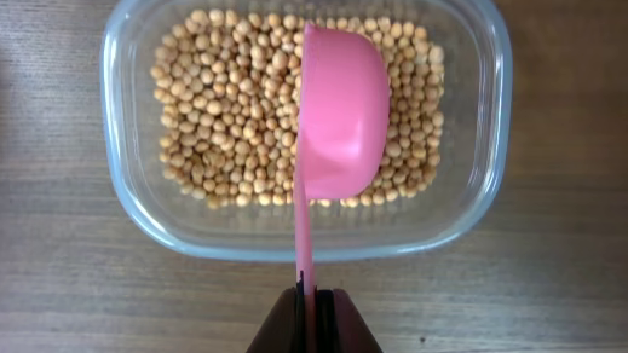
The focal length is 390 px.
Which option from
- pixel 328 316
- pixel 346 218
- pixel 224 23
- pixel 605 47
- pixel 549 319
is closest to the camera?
pixel 328 316

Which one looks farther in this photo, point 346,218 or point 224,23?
point 346,218

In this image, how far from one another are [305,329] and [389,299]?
18.7cm

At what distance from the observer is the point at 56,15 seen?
0.207 meters

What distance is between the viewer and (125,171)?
154mm

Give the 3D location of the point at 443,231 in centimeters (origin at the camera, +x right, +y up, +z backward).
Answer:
(5.6, -2.4, -17.0)

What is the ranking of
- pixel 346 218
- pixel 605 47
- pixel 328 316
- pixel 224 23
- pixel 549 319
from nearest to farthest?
pixel 328 316
pixel 224 23
pixel 346 218
pixel 605 47
pixel 549 319

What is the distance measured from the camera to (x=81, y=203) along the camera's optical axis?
0.753ft

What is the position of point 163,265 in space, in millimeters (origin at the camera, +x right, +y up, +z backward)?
(-91, -54, -240)

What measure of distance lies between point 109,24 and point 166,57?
0.096 ft

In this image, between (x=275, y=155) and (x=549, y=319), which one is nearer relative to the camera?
(x=275, y=155)

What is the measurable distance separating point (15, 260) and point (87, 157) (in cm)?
7.9

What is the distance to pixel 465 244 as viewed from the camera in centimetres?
24.8

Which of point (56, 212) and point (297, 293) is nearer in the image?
point (297, 293)

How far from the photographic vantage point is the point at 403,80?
194 millimetres

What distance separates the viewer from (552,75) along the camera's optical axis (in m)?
0.228

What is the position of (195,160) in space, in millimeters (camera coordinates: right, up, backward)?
(-57, 8, -190)

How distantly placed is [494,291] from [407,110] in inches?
5.59

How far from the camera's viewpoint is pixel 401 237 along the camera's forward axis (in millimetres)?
172

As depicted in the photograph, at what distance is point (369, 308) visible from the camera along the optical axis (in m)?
0.254

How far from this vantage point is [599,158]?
0.241m

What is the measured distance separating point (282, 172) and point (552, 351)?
22.6cm

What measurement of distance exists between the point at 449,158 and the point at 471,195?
0.089 feet
